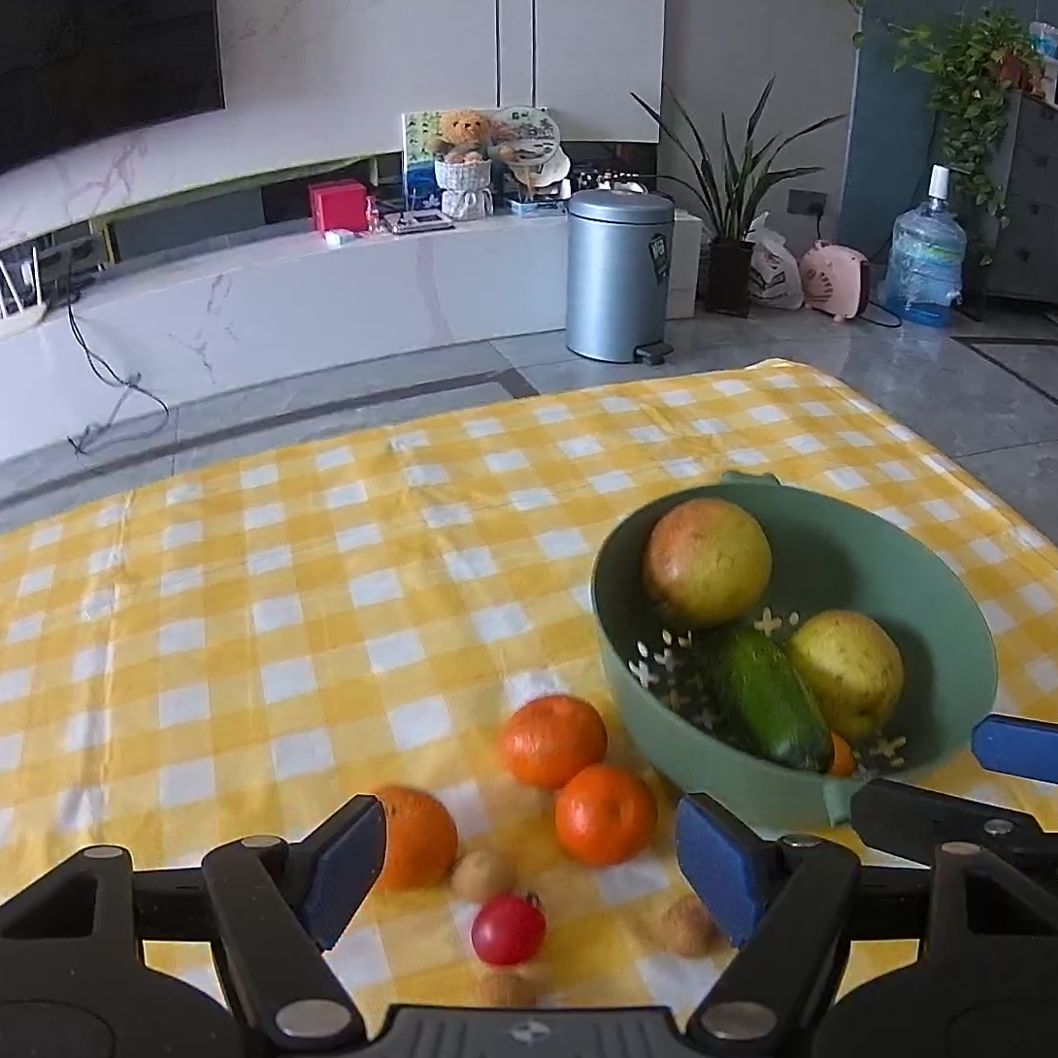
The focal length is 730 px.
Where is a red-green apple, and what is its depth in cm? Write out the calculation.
Position in the image: (706, 562)
Endpoints: (707, 497), (707, 628)
Span in pixels = 628 - 497 = 131 px
Actual span: about 6.5 cm
Depth = focal length * actual span / span in pixels = 730 * 6.5 / 131 = 36.2 cm
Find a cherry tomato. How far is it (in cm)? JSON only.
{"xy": [509, 928], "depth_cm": 26.6}
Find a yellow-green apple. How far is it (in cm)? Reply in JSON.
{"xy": [845, 662], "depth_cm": 31.8}
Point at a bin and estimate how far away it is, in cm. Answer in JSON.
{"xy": [616, 276], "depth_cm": 152.4}
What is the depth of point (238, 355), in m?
1.548
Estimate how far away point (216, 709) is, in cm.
37.3
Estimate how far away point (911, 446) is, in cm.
59.2
